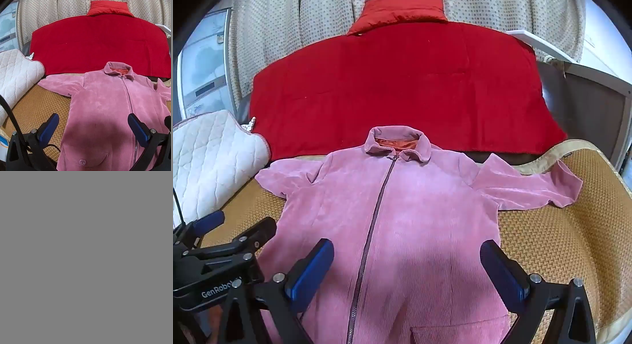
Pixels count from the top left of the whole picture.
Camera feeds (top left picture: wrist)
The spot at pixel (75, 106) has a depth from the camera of 11.7 inches.
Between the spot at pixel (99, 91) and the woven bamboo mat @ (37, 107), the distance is 11.5 inches.
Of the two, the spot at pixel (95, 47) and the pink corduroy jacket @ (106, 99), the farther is the spot at pixel (95, 47).
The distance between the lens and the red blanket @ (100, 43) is 20.0 inches.
